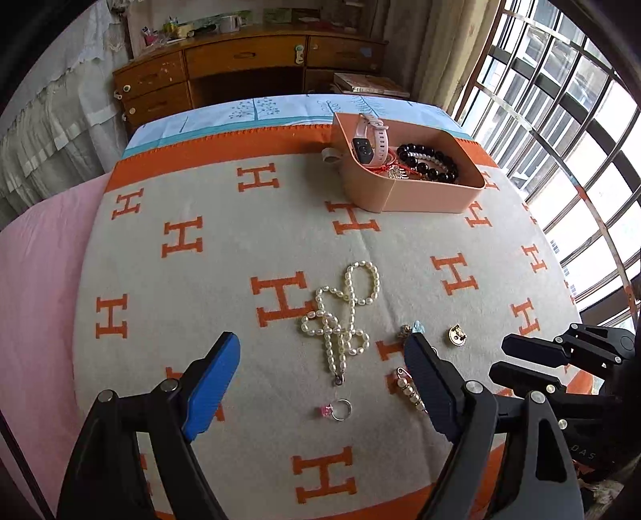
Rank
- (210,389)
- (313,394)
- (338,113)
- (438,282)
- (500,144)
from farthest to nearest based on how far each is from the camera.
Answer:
1. (500,144)
2. (338,113)
3. (438,282)
4. (313,394)
5. (210,389)

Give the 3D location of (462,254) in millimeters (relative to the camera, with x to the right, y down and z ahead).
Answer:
(159, -19, 239)

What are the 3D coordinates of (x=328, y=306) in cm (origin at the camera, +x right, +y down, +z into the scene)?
(0.8, 2.8, 20.0)

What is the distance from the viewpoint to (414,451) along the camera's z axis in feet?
0.486

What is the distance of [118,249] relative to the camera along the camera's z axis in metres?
0.204

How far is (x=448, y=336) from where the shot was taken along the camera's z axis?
0.195 metres

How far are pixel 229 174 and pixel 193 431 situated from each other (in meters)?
0.270

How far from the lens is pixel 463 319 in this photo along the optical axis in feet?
0.669

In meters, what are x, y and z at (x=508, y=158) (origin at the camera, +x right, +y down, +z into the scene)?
(1.288, -0.765, 1.165)

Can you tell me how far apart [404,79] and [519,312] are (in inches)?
39.13

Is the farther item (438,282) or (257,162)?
(257,162)

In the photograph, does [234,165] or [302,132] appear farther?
[302,132]

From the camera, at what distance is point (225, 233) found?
22.3cm

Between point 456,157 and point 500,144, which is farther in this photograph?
point 500,144

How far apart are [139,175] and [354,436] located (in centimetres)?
39.2

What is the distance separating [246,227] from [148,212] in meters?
0.130

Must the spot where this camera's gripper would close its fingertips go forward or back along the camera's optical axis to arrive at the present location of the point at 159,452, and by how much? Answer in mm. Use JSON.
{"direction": "back", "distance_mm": 89}

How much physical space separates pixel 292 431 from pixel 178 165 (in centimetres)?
32.6

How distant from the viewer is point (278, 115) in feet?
1.105

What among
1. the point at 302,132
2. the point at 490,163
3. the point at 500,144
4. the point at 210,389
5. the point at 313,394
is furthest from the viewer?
the point at 500,144

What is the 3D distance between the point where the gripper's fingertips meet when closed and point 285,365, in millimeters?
63

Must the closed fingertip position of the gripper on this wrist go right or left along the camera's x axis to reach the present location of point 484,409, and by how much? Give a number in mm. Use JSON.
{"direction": "right", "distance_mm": 53}

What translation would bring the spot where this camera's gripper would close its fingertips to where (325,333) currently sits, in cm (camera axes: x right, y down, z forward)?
(0.5, 1.3, 5.5)

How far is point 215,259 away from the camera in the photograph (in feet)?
0.688

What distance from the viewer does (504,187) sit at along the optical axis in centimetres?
31.9

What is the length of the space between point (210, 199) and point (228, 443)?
235 millimetres

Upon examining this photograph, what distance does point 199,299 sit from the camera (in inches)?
7.54
